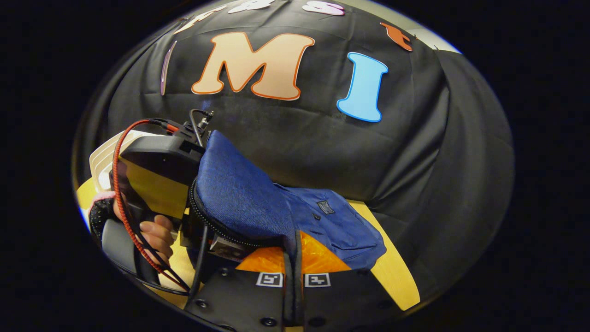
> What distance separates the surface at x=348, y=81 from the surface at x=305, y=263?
Roughly 21.3 inches
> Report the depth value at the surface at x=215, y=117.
Roughly 17.5 inches
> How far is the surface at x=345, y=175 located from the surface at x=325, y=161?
Roughly 4.1 inches
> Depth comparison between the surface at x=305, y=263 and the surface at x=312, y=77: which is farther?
The surface at x=312, y=77
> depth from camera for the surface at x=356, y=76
Roughly 15.0 inches
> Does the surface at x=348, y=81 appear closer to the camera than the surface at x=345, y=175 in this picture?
Yes
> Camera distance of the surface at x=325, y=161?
Roughly 20.0 inches
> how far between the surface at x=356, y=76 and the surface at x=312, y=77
Roughly 6.2 inches
